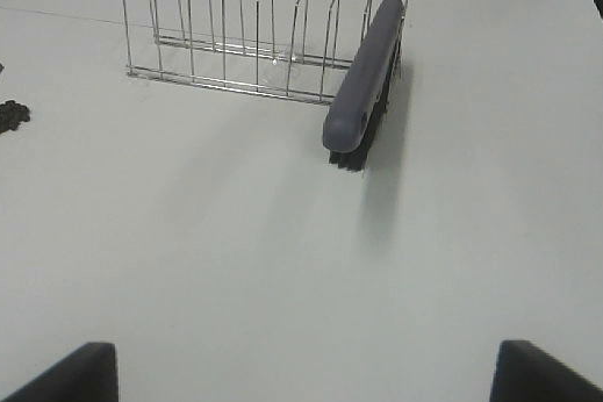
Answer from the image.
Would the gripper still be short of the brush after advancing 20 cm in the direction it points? Yes.
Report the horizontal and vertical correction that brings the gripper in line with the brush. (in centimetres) Right: 5.4 cm, then up: 1.7 cm.
